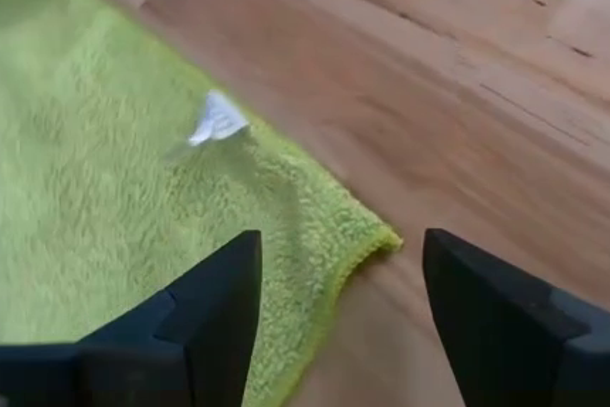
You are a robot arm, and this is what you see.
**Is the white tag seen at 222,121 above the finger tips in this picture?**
Yes.

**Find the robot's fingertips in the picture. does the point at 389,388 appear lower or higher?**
In the picture, the point at 389,388 appears lower than the robot's fingertips.

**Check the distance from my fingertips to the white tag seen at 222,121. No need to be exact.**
Straight-line range from the fingertips to the white tag seen at 222,121: 0.07 metres.

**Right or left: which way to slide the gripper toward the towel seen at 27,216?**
The side of the gripper that the towel seen at 27,216 is on is the left.

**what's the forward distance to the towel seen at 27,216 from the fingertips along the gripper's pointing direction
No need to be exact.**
The fingertips would come level with the towel seen at 27,216 after a forward move of 0.07 metres.

